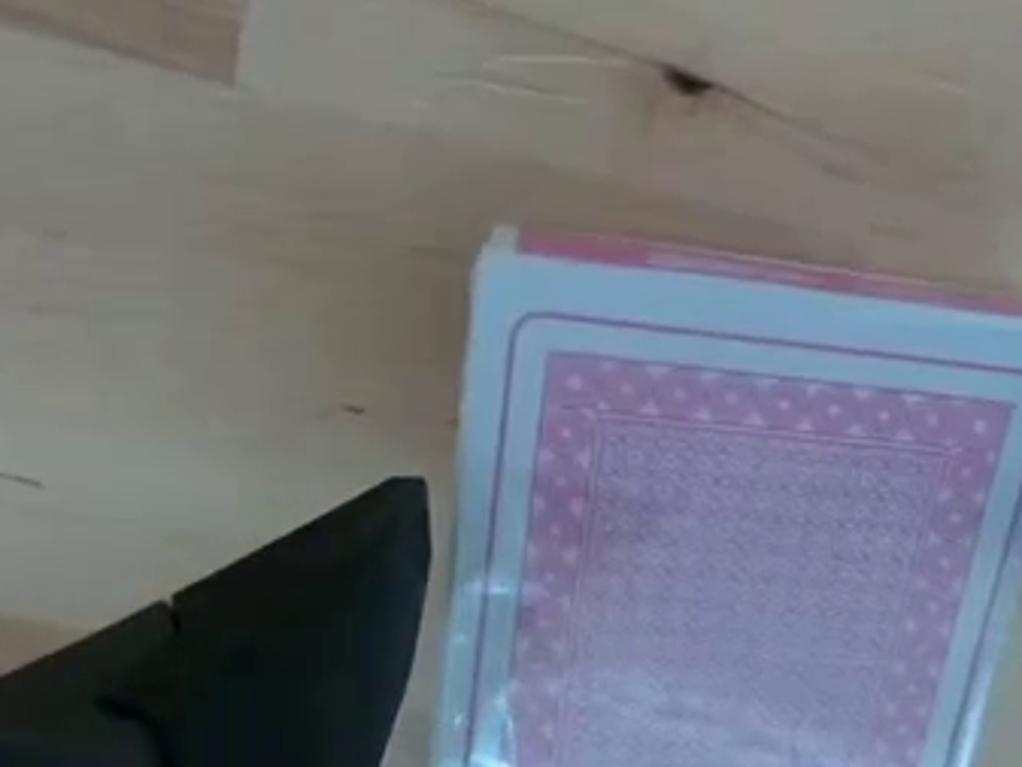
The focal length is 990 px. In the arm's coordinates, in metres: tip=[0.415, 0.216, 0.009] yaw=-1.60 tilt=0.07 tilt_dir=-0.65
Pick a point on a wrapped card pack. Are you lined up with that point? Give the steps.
Wrapped card pack: pixel (744, 601)
Where the gripper would land: (743, 523)
Offset right in the picture ~ 0.000 m
Offset up in the picture ~ -0.010 m
Picture right, in the arm's axes = (cos(yaw), sin(yaw)) = (cos(-1.60), sin(-1.60)) = (-0.029, -1.000)
Picture up, in the arm's axes = (-sin(yaw), cos(yaw)) = (1.000, -0.029)
Move = offset right * picture right + offset up * picture up = 0.000 * (-0.029, -1.000) + (-0.010) * (1.000, -0.029) = (-0.010, 0.000) m
New position = tip + move = (0.415, 0.216) + (-0.010, 0.000) = (0.405, 0.216) m
Length of the move = sqrt((-0.010)**2 + 0.000**2) = 0.010 m
Lined up (within 0.02 m)? 0.010 < 0.02, so yes
